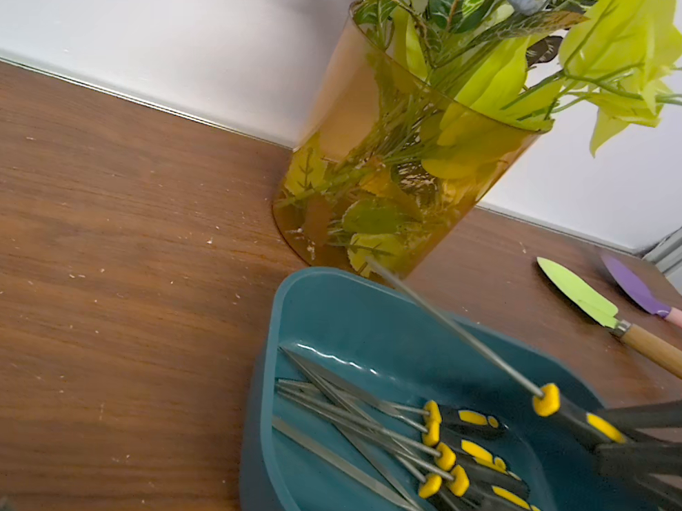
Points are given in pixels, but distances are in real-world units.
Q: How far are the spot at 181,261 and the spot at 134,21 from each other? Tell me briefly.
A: About 9.7 in, straight-line.
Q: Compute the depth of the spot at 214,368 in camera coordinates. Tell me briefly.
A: Roughly 11.2 in.
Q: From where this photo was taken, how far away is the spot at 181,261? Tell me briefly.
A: The depth is 12.9 in.
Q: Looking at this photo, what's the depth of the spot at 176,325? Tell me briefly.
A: About 11.4 in.
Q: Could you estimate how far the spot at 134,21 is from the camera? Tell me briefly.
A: About 16.3 in from the camera.
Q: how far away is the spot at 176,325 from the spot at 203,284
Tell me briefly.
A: I'd say 1.7 in.
